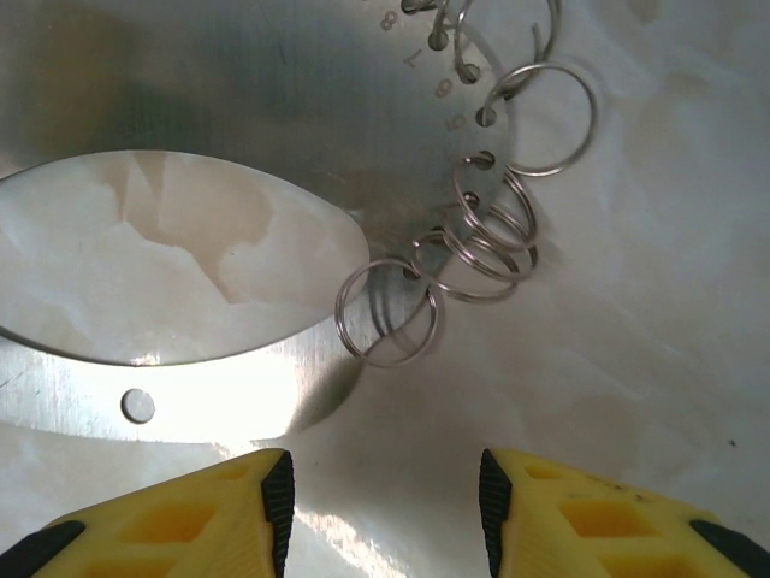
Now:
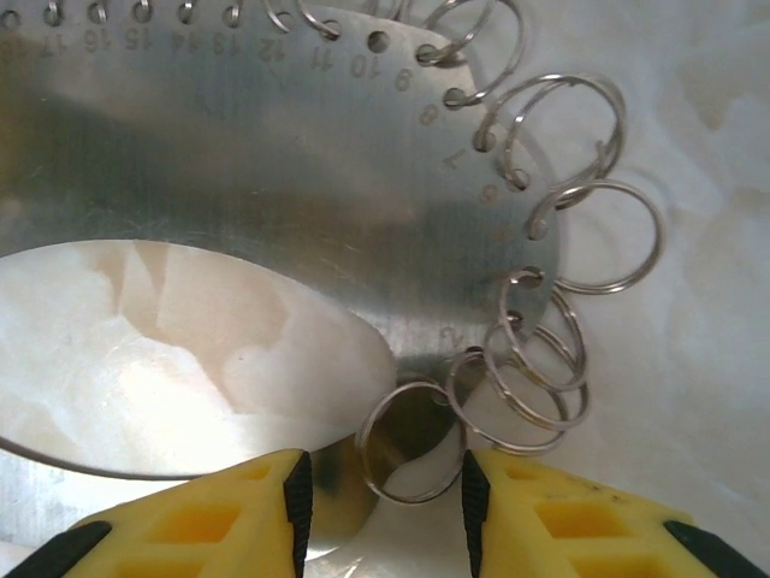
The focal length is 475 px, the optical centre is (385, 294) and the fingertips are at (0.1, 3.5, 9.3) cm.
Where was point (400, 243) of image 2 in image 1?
[368, 138]
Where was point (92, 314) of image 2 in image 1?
[99, 222]
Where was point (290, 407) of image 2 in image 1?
[276, 295]
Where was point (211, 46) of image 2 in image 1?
out of view
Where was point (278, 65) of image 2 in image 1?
out of view
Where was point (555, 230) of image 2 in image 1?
[504, 118]
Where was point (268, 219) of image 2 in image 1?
[251, 123]
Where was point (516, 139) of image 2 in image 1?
[464, 34]
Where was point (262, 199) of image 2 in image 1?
[245, 105]
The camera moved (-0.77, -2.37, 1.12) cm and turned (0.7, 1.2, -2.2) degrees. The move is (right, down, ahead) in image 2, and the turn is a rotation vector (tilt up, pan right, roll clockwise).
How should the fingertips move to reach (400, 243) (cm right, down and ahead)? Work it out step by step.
In image 1: (368, 138)
Lens distortion: small
Corrected for the turn = (368, 138) rotated by (-0.7, -1.2, 2.2) degrees = (364, 144)
Parallax in y = 144 - 243 = -99 px
Pixels from centre = 144 - 294 = -150 px
Depth = (focal length * move down - pixels from centre * move ahead) / parallax = (475 * (-2.37) - (-150) * 1.12) / (-99) = (-1125.75 - (-168)) / (-99) = -957.75 / (-99) = 9.7 cm
Right of the camera = (x - centre x) * depth / focal length = (400 - 385) * 9.7 / 475 = 0.3 cm
Down from the camera = (y - centre y) * depth / focal length = (243 - 294) * 9.7 / 475 = -1.0 cm
Offset = (right, down, depth) - fingertips = (0.3, -1.0, 9.7) - (0.1, 3.5, 9.3) = (0.2, -4.5, 0.4) cm
Between the fingers? no
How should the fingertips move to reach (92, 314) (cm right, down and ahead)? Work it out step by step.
In image 1: (99, 222)
Lens distortion: small
Corrected for the turn = (99, 222) rotated by (-0.7, -1.2, 2.2) degrees = (89, 216)
Parallax in y = 216 - 314 = -98 px
Pixels from centre = 216 - 294 = -78 px
Depth = (focal length * move down - pixels from centre * move ahead) / parallax = (475 * (-2.37) - (-78) * 1.12) / (-98) = (-1125.75 - (-87.36)) / (-98) = -1038.39 / (-98) = 10.6 cm
Right of the camera = (x - centre x) * depth / focal length = (92 - 385) * 10.6 / 475 = -6.5 cm
Down from the camera = (y - centre y) * depth / focal length = (314 - 294) * 10.6 / 475 = 0.4 cm
Offset = (right, down, depth) - fingertips = (-6.5, 0.4, 10.6) - (0.1, 3.5, 9.3) = (-6.6, -3.1, 1.3) cm
Between the fingers? no
